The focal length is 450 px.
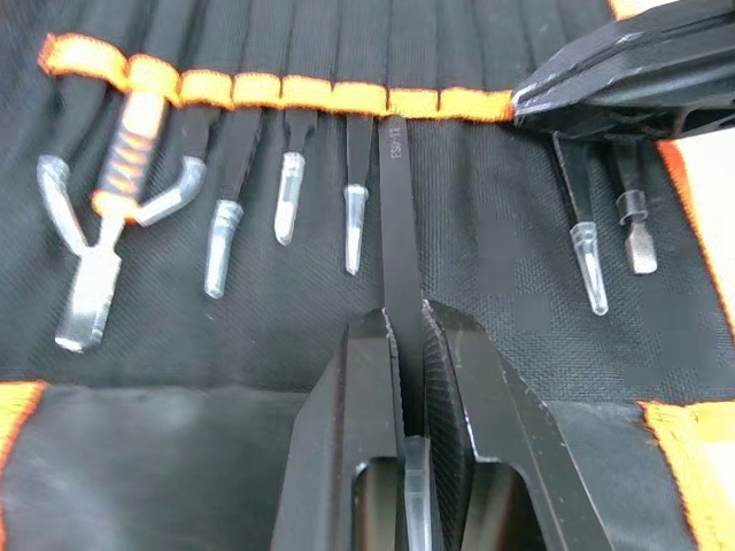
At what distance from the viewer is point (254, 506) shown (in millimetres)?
87

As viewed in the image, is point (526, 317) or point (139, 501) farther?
point (526, 317)

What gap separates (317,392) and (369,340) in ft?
0.05

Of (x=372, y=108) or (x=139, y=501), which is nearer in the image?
(x=139, y=501)

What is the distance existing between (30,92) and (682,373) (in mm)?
185

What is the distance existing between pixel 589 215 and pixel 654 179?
0.03m

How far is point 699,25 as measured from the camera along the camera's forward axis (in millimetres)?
115

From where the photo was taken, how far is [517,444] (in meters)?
0.06

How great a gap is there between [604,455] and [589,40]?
11.4cm

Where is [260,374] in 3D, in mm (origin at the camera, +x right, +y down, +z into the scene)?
(-24, 23, 103)

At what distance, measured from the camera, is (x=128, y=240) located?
11.2 cm

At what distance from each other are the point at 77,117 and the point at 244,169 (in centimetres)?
4.4

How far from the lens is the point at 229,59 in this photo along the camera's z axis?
139 millimetres

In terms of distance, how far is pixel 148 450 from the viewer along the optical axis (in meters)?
0.09

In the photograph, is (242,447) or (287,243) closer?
(242,447)

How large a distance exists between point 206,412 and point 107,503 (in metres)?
0.02

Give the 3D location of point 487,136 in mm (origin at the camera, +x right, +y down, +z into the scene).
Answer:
(38, -43, 141)

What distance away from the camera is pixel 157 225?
11.5 centimetres

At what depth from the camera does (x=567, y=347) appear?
11.4 centimetres

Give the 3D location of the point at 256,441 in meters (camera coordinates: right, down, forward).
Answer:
(-0.023, 0.035, 0.093)

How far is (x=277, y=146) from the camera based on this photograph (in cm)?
13.0
